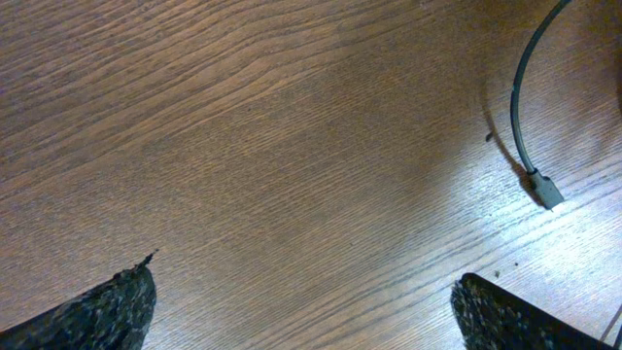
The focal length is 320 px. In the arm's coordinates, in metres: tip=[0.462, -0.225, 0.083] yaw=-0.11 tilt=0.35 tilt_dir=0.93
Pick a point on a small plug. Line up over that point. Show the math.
Small plug: pixel (547, 192)
Going straight down, the gripper lands at: (282, 211)
Error right in the picture ~ 0.177 m
Error up in the picture ~ 0.006 m
Picture right, in the arm's axes = (cos(yaw), sin(yaw)) = (cos(-0.11), sin(-0.11)) = (0.994, -0.110)
Picture up, in the arm's axes = (-sin(yaw), cos(yaw)) = (0.110, 0.994)
Move = error right * picture right + error up * picture up = 0.177 * (0.994, -0.110) + 0.006 * (0.110, 0.994) = (0.177, -0.014) m
New position = tip + move = (0.462, -0.225) + (0.177, -0.014) = (0.639, -0.239) m
Distance to move = sqrt(0.177**2 + (-0.014)**2) = 0.178 m
Lined up before the move (within 0.02 m)? 0.178 >= 0.02, so no
